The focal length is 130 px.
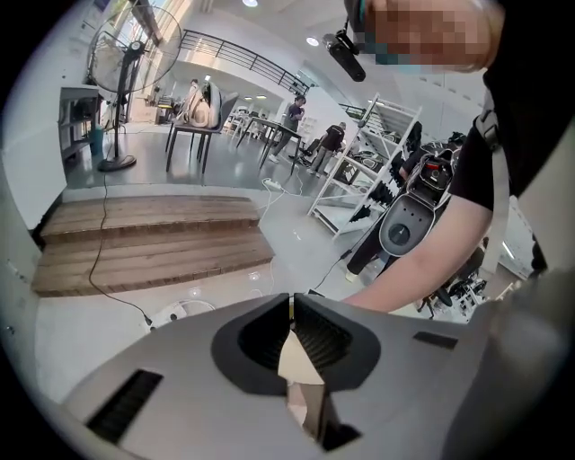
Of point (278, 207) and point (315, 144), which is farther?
point (315, 144)

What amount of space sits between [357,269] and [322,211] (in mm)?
1051

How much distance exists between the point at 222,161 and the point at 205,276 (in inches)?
61.66

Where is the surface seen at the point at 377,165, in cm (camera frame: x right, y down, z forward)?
(109.7, -77.9, 148.4)

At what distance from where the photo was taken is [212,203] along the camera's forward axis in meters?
1.068

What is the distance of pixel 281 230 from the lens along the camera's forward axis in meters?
1.560

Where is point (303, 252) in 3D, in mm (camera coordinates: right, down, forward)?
(122, 279, 1423)

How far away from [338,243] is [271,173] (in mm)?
1477

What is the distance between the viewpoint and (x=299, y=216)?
199.5 cm

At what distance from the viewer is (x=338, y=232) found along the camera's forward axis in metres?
1.853

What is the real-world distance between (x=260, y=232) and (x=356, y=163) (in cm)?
148.4

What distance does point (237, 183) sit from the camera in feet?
4.364

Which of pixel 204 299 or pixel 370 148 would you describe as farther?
pixel 370 148

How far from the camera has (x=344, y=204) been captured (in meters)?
2.987

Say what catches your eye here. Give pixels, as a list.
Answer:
- standing fan [126,62]
- wooden platform [153,238]

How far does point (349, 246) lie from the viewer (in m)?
1.983

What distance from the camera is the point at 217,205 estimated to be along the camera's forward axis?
1.081 metres

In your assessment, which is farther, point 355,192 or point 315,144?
point 315,144
